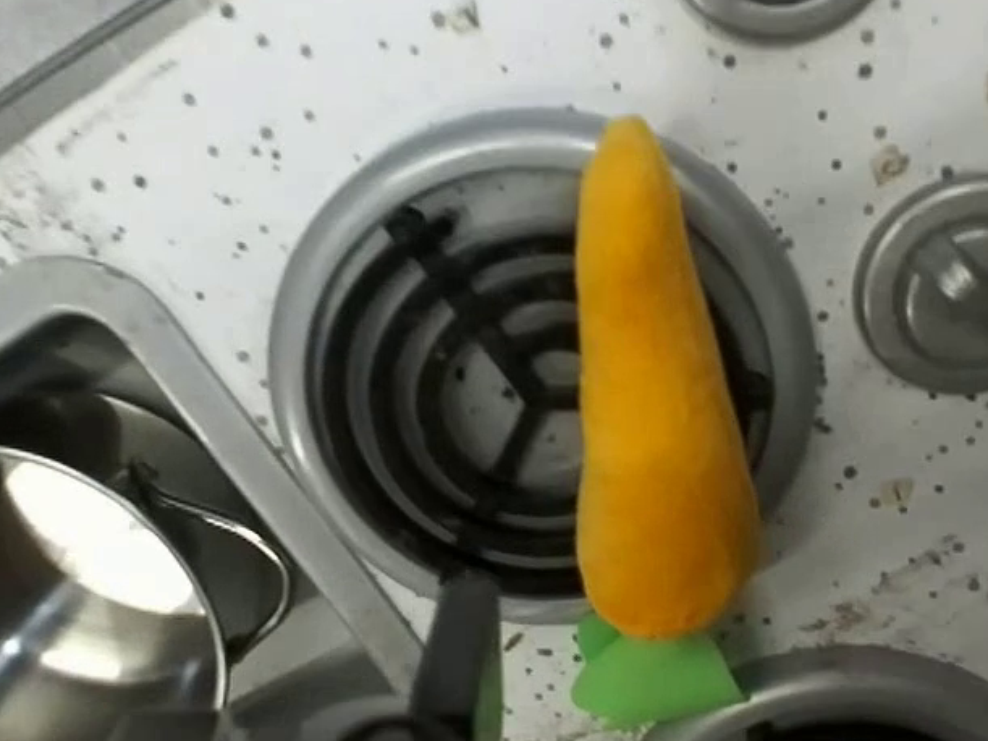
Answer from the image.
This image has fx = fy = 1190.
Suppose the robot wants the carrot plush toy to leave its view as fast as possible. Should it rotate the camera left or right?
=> Left
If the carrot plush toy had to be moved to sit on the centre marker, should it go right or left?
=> Left
